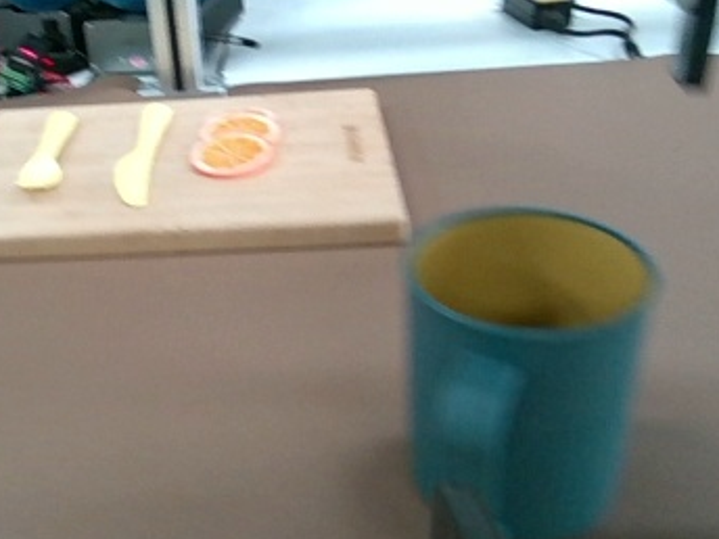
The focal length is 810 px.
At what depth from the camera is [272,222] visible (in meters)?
0.483

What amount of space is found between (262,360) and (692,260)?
0.803 feet

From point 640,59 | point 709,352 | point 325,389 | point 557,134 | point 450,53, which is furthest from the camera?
point 450,53

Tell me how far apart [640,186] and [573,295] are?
0.866 ft

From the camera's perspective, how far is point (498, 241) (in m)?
0.314

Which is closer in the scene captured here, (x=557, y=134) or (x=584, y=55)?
(x=557, y=134)

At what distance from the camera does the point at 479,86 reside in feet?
2.378

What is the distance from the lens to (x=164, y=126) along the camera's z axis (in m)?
0.612

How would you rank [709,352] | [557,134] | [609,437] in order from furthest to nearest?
1. [557,134]
2. [709,352]
3. [609,437]

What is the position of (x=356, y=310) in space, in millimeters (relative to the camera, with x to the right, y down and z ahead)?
(-3, 21, 430)

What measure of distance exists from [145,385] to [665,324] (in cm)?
25.2

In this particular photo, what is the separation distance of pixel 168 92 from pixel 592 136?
1.198 feet

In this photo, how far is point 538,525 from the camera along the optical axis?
292mm

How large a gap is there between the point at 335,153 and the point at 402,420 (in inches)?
10.22

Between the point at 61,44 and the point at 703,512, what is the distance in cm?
77.7

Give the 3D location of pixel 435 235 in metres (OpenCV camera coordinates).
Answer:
(0.027, -0.013, 0.301)

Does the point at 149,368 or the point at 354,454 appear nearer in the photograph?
the point at 354,454

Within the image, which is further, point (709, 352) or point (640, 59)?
point (640, 59)

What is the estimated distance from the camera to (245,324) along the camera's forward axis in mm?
419

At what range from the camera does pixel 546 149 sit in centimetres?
60.1

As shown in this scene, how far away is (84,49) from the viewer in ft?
2.855

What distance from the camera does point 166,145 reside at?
1.920 feet

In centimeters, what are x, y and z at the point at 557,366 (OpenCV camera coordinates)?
(5.7, 2.8, 25.3)
